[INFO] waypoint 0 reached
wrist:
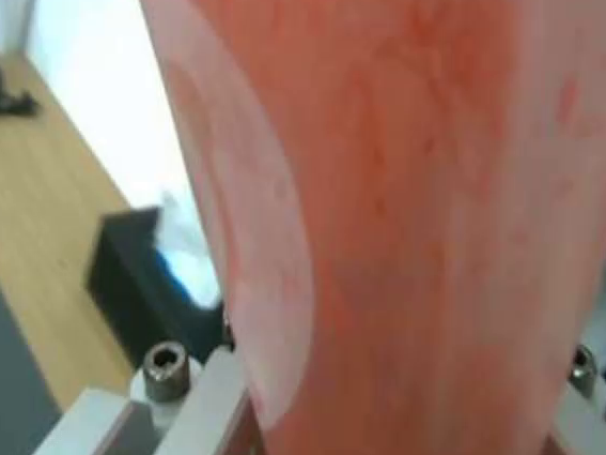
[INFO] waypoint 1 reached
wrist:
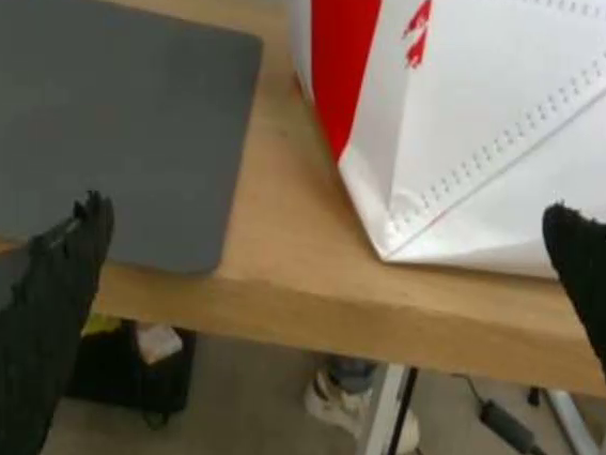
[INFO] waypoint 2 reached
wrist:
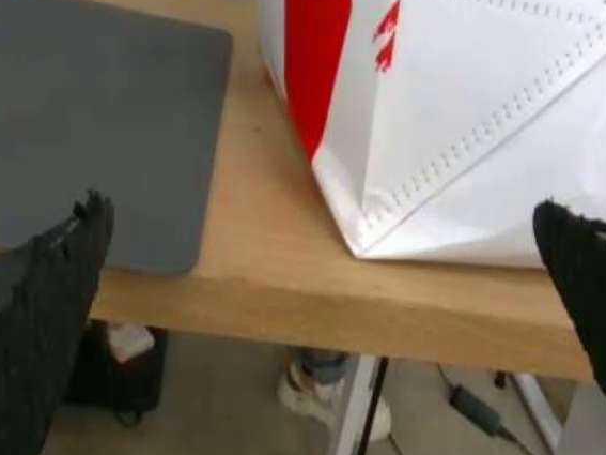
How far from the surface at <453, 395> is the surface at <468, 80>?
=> 132.8 centimetres
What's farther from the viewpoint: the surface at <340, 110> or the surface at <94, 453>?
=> The surface at <94, 453>
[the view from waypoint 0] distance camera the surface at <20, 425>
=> 53.5 centimetres
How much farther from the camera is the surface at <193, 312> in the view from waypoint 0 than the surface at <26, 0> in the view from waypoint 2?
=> 18.3 centimetres
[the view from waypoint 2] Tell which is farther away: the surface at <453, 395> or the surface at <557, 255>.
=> The surface at <453, 395>
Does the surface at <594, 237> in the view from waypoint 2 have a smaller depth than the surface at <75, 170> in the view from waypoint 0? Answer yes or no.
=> Yes
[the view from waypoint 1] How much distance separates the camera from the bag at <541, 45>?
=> 20.5 centimetres
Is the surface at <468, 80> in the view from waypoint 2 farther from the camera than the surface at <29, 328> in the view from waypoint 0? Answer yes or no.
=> No
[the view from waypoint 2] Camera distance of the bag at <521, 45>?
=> 21.2 centimetres
